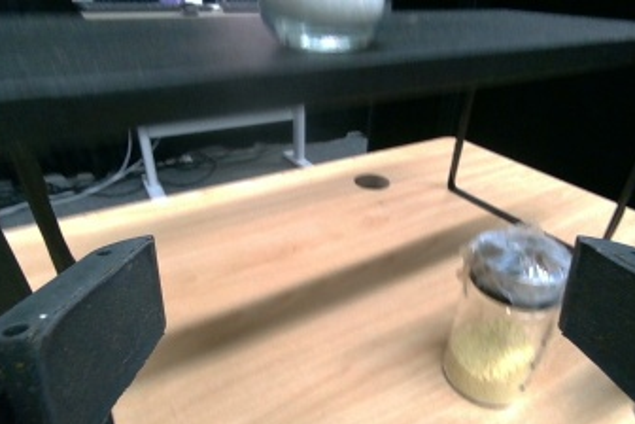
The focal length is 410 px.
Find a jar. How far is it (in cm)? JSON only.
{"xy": [514, 269], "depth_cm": 22.9}
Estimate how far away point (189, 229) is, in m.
0.45
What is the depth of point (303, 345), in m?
0.32
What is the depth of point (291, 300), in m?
0.36
